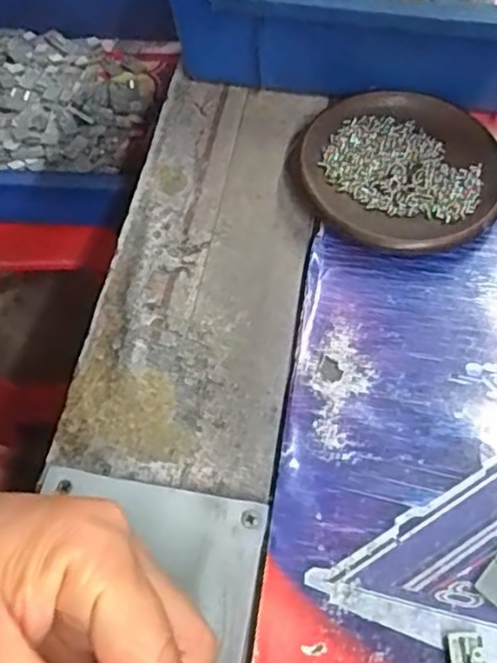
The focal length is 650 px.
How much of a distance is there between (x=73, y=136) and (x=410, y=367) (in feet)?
1.410

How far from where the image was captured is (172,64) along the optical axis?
0.672 metres

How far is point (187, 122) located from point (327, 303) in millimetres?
154

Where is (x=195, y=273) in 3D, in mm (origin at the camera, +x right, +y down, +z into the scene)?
(-27, -31, 336)

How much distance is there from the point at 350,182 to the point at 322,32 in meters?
0.083

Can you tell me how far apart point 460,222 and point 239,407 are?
150mm

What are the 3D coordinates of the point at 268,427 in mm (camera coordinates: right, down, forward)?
(10, 43, 295)

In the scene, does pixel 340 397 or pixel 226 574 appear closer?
pixel 226 574

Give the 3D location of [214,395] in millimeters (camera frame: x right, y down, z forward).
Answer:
(-15, 29, 302)

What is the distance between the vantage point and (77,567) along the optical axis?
0.180 meters

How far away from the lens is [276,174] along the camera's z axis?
36.6 cm

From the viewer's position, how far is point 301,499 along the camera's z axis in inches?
10.79

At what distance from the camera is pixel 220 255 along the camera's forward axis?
0.342 m

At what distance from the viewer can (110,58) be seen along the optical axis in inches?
26.57

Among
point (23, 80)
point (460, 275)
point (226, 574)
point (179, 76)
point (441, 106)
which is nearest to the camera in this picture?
point (226, 574)

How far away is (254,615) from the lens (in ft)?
0.830

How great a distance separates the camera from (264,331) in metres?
0.316

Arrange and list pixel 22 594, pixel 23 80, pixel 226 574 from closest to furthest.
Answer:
pixel 22 594 → pixel 226 574 → pixel 23 80

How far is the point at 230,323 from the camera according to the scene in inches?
12.62

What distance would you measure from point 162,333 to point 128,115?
378mm

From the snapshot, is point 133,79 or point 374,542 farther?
point 133,79

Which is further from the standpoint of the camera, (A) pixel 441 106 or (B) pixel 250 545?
(A) pixel 441 106

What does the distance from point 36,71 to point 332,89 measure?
1.233ft
